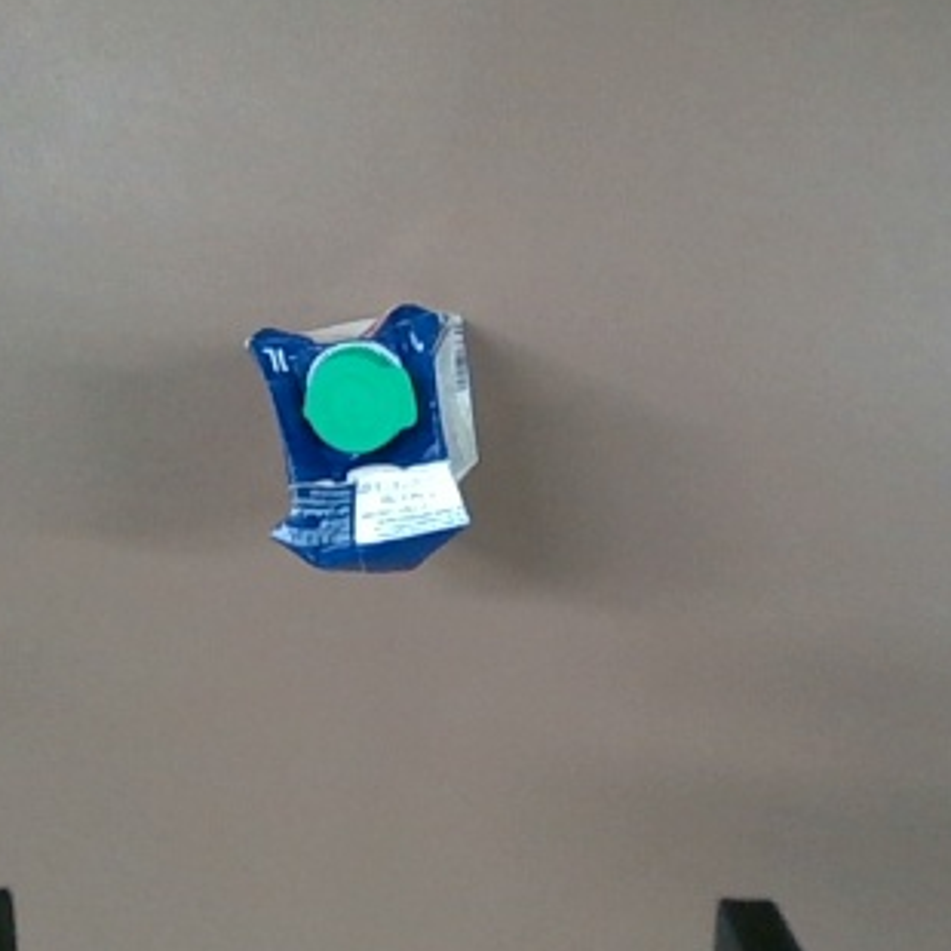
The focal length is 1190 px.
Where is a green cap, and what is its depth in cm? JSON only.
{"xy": [363, 400], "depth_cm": 35.4}
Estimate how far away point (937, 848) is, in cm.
57.8
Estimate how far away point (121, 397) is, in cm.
55.8
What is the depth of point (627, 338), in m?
0.548
